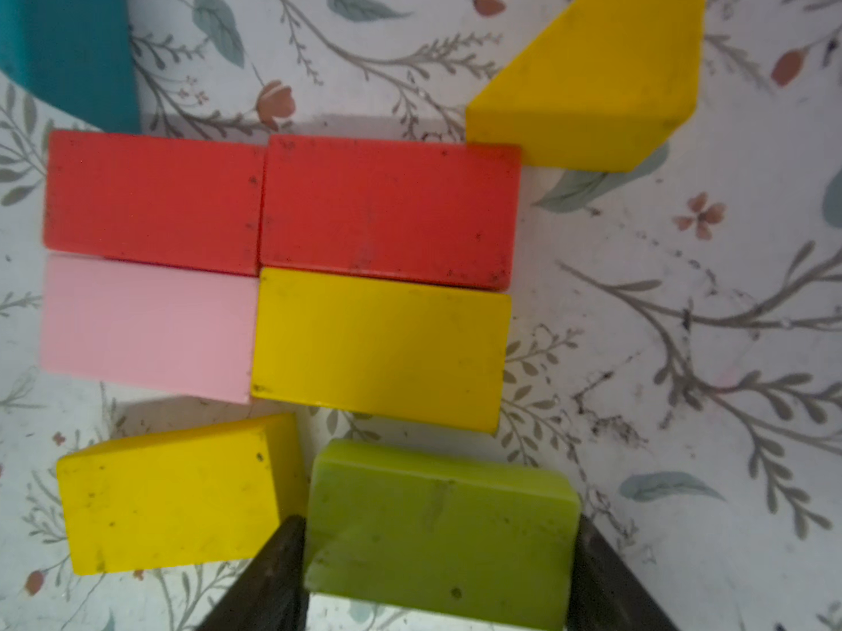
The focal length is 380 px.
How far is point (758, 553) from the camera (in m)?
0.10
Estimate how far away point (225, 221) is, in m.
0.09
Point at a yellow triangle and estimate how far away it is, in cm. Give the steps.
Pixel: (598, 86)
Endpoints: (506, 67), (698, 82)
Apparent span = √((698 - 506)² + (82 - 67)²) = 193 px
Real span ≈ 3.4 cm
Distance from the camera = focal length · real span / apparent span = 380 · 3.4 / 193 = 6.7 cm
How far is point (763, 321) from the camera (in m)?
0.09
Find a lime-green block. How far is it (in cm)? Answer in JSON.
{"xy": [442, 556], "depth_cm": 8.4}
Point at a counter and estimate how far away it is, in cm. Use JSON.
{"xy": [782, 281], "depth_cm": 9.3}
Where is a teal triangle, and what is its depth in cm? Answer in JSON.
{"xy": [40, 46], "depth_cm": 8.6}
